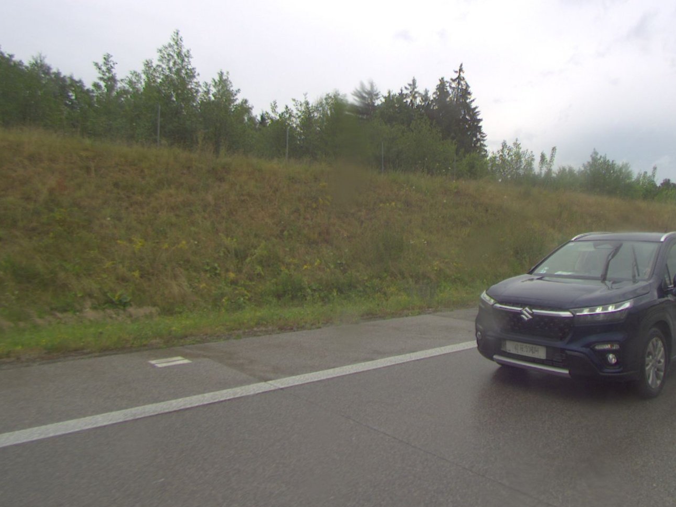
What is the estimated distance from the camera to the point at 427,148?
90.3ft

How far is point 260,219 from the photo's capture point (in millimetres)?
15767

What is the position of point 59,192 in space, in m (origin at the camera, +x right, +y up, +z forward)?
(-6.70, 1.43, 13.05)

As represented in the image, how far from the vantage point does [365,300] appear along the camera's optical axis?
12.2 metres

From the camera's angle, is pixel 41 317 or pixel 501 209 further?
pixel 501 209

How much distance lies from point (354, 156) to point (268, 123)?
4191 mm

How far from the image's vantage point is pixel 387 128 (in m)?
25.4

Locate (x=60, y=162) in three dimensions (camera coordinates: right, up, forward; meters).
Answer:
(-7.38, 2.34, 14.39)

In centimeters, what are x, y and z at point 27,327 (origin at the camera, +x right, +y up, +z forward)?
(-521, -120, 922)

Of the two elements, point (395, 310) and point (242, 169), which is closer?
point (395, 310)

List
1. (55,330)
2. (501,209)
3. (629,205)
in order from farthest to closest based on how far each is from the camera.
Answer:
(629,205) → (501,209) → (55,330)

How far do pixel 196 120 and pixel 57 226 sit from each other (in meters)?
8.08

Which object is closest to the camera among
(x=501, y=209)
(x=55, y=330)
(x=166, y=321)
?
(x=55, y=330)

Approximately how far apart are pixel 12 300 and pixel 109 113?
11.4 metres

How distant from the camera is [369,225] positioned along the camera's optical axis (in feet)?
58.9

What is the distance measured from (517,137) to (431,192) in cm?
1550

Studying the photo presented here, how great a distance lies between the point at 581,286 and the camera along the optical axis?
509cm

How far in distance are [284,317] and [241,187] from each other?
7815mm

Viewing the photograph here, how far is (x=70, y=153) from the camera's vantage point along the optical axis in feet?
48.7

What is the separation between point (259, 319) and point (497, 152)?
27543mm

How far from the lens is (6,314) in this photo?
966cm

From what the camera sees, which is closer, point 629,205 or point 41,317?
point 41,317

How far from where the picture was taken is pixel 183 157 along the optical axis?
17043 mm
